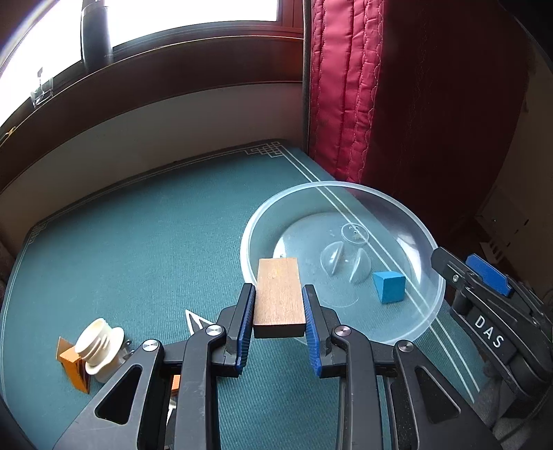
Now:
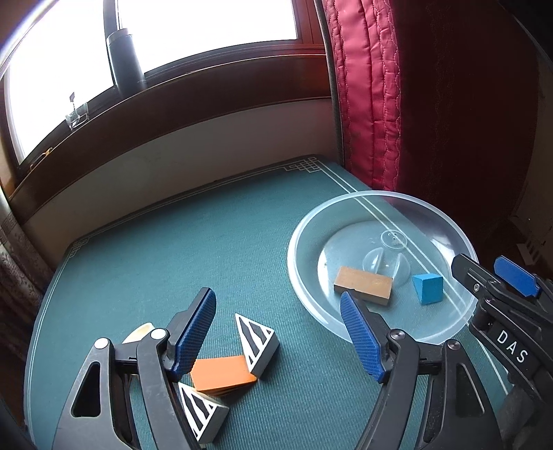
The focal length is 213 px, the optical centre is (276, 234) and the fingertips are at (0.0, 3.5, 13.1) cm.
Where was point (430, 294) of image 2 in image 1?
[391, 293]
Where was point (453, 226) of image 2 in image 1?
[419, 225]
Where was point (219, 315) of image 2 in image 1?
[171, 309]
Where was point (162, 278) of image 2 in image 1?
[120, 267]
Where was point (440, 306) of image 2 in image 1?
[401, 306]
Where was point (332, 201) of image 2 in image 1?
[292, 190]
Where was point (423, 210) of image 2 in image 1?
[388, 206]
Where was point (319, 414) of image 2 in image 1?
[276, 414]
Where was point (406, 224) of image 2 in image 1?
[369, 219]
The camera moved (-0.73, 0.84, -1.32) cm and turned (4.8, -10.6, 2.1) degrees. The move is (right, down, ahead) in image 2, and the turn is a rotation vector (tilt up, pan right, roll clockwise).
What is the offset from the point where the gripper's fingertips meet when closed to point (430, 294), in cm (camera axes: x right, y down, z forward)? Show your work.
Same point in image 1: (391, 293)
Lens distortion: too large to triangulate
Estimated depth: about 17.5 cm
Right of the camera: about 16.2 cm
Down from the camera: about 6.4 cm
From the fingertips = (right, down, depth) - fingertips = (16.2, 6.4, 17.5) - (0.0, 3.5, 13.1) = (16.2, 2.9, 4.4) cm
If I closed now, would that point be between the fingertips? no
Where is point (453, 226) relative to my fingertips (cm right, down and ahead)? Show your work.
Same point in image 1: (419, 225)
Lens distortion: too large to triangulate
Estimated depth: about 20.6 cm
Right of the camera: about 23.1 cm
Down from the camera: about -1.0 cm
From the fingertips = (right, down, depth) - fingertips = (23.1, -1.0, 20.6) - (0.0, 3.5, 13.1) = (23.1, -4.5, 7.5) cm
If I closed now, would that point be between the fingertips? no
